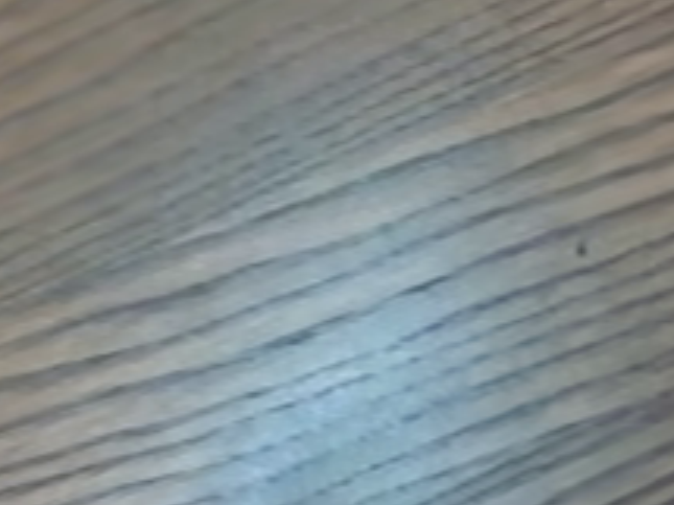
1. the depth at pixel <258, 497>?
around 219 mm
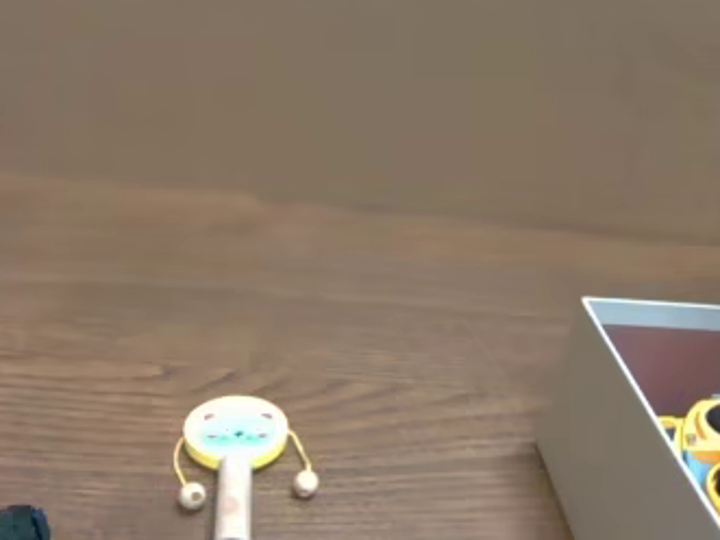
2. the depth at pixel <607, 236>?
around 633 mm
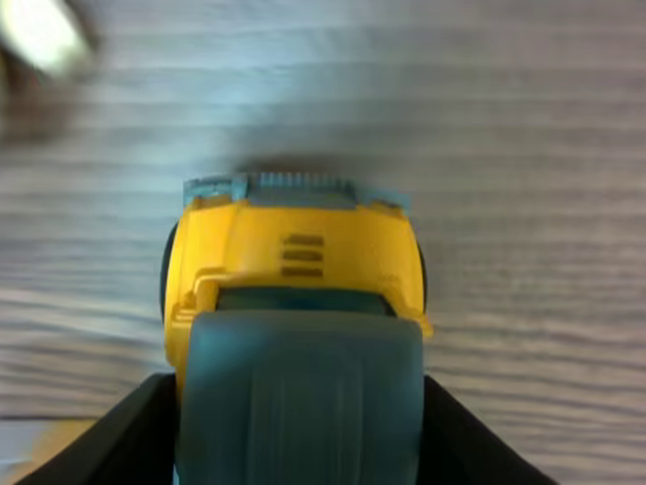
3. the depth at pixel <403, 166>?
around 158 mm
